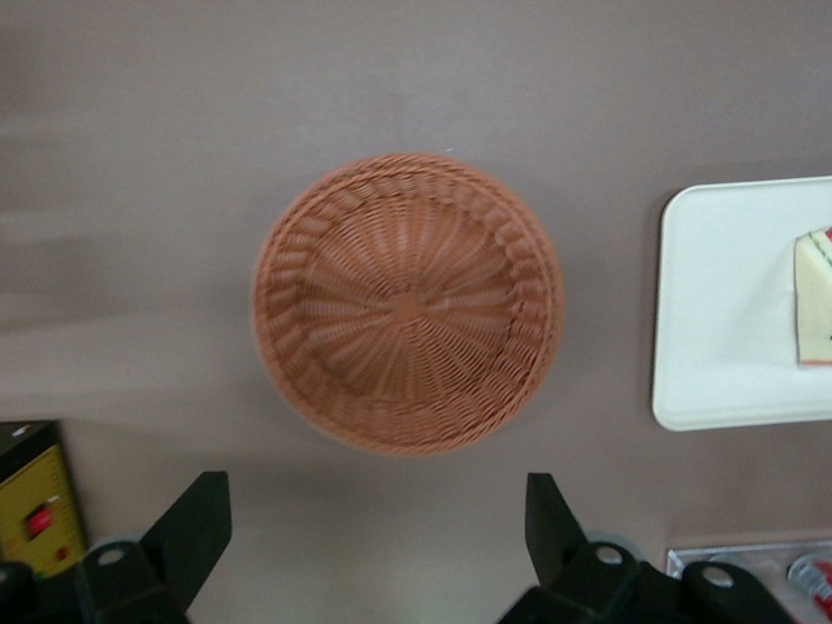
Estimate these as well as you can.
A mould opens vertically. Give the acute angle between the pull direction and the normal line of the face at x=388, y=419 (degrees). Around 54 degrees
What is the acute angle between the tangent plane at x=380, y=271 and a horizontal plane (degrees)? Around 3 degrees
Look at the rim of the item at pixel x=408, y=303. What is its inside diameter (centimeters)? Around 27 centimeters
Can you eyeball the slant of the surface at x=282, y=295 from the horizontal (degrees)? Around 60 degrees
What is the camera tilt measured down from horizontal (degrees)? Around 76 degrees
